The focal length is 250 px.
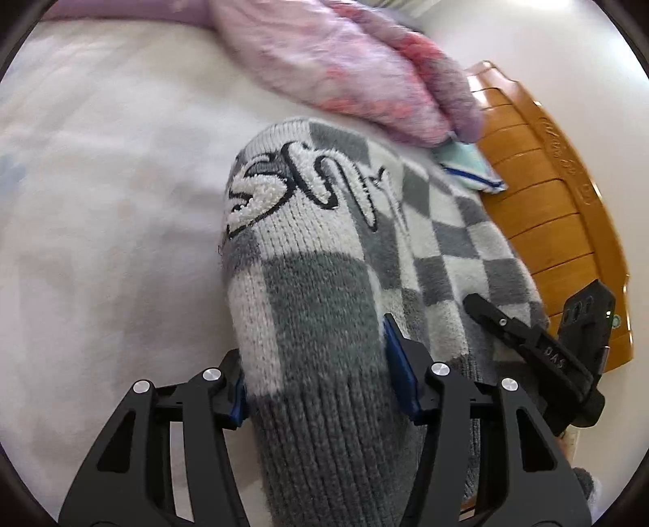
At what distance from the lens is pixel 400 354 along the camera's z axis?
8.4 cm

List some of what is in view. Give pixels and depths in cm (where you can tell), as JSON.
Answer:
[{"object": "bed sheet", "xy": [101, 202]}, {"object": "wooden headboard", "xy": [547, 202]}, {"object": "checkered sweater", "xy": [324, 251], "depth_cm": 9.5}]

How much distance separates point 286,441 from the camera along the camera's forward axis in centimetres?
6.6

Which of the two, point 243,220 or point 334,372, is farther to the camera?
point 243,220

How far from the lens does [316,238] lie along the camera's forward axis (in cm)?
9.6

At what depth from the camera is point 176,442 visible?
0.390 ft

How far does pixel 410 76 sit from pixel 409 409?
68.7 cm

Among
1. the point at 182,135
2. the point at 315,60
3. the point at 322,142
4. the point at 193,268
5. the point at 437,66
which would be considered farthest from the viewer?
the point at 437,66

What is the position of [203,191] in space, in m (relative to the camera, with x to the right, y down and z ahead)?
(-0.121, -0.070, 0.222)

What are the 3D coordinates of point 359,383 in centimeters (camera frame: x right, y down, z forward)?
(1.2, 4.2, 7.8)

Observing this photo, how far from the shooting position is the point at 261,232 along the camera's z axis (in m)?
0.096

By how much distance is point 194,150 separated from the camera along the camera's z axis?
9.05 inches

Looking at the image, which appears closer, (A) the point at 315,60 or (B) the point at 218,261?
(B) the point at 218,261

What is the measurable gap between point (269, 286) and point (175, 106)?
0.307 m

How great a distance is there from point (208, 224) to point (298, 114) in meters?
0.268

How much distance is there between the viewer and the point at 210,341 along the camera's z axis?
180 millimetres

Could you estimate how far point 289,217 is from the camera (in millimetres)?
98

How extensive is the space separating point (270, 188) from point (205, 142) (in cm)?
20.9
